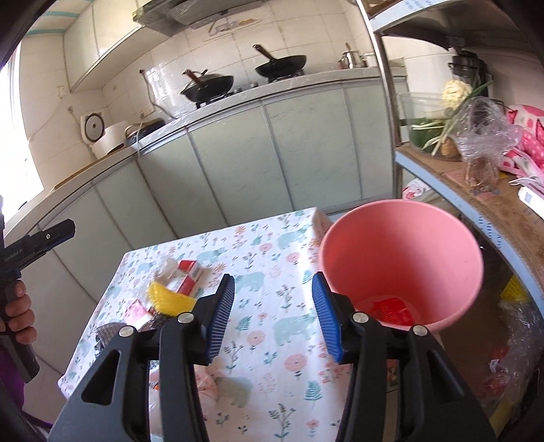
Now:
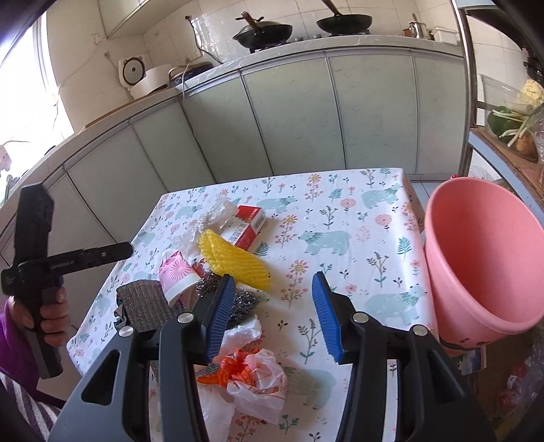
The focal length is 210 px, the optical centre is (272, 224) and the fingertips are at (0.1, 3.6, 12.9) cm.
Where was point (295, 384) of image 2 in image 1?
[224, 389]
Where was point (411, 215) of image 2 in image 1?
[316, 249]
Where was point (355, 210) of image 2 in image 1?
[271, 253]
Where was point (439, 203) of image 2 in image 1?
[341, 234]
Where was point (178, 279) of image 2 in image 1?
[137, 319]
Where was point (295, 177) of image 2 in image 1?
[225, 231]
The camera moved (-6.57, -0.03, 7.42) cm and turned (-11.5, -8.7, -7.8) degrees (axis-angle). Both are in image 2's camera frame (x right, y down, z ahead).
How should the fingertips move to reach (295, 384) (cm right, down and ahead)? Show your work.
Match in image 1: (224, 389)
Lens distortion: too large to triangulate
Depth ≈ 14.1 cm
Right of the camera ≈ 2.0 cm
Down from the camera ≈ 13.7 cm
Offset = (right, down, depth) − fingertips = (2.0, 13.7, 14.1) − (0.1, 3.6, 12.9) = (1.9, 10.1, 1.2) cm
Between the fingers? no
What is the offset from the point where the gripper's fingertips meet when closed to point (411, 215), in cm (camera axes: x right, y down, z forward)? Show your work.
Match in image 1: (316, 249)
Lens distortion: too large to triangulate
Depth ≈ 22.8 cm
Right of the camera ≈ 17.9 cm
Down from the camera ≈ -1.2 cm
Offset = (right, down, depth) − fingertips = (17.9, -1.2, 22.8) − (0.1, 3.6, 12.9) = (17.8, -4.8, 9.9) cm
Between the fingers? no
